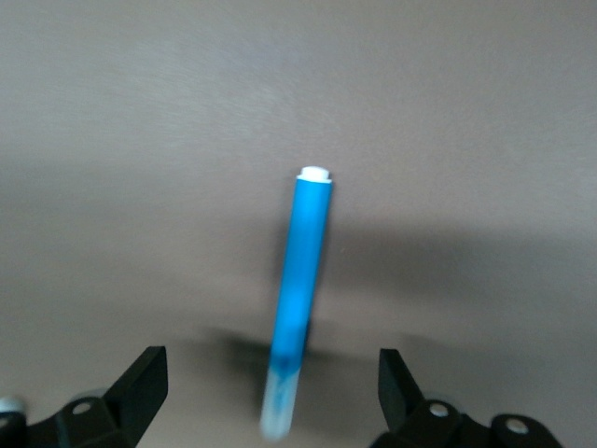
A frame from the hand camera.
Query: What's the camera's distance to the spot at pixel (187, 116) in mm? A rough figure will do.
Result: The depth of the spot at pixel (187, 116) is 172 millimeters.
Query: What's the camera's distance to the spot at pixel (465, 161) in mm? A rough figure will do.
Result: The photo places the spot at pixel (465, 161) at a depth of 163 millimeters.
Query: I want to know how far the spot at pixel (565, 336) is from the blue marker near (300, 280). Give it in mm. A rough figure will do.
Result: The distance from the spot at pixel (565, 336) to the blue marker near (300, 280) is 128 millimeters.
